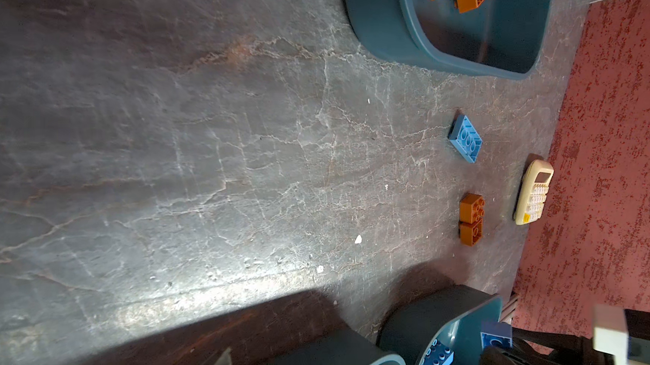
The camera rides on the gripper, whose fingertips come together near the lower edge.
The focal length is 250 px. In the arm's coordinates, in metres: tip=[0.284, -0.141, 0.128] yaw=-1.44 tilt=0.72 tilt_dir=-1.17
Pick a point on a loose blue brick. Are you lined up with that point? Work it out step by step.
Loose blue brick: pixel (465, 138)
Spot straight below the gripper: (245, 255)
Gap right in the image ≈ 0.276 m
Gap up in the image ≈ 0.077 m
Image right, in the arm's axes = (cos(yaw), sin(yaw)) = (cos(-1.44), sin(-1.44)) = (0.130, -0.991)
Image up, in the arm's axes = (-sin(yaw), cos(yaw)) = (0.991, 0.130)
Move = gap right × image right + gap up × image up = 0.276 × (0.130, -0.991) + 0.077 × (0.991, 0.130) = (0.112, -0.264) m
Target = tip + move = (0.284, -0.141) + (0.112, -0.264) = (0.396, -0.405) m
Distance to move = √(0.112² + (-0.264)²) = 0.287 m
Lined up (within 0.02 m)? 0.287 ≥ 0.02, so no
